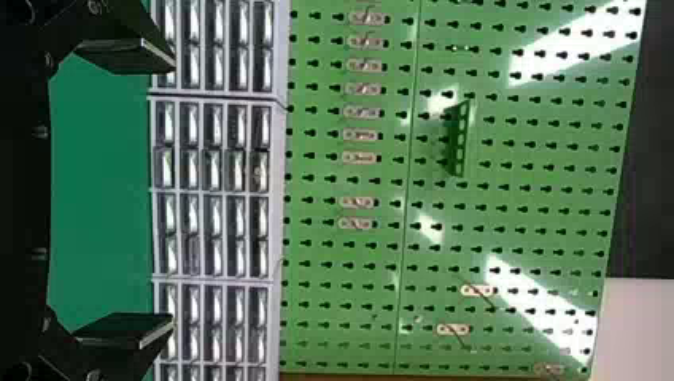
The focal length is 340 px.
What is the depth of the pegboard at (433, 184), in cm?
78.7
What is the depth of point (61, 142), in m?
0.429
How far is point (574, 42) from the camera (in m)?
0.748
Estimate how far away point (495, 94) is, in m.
0.759
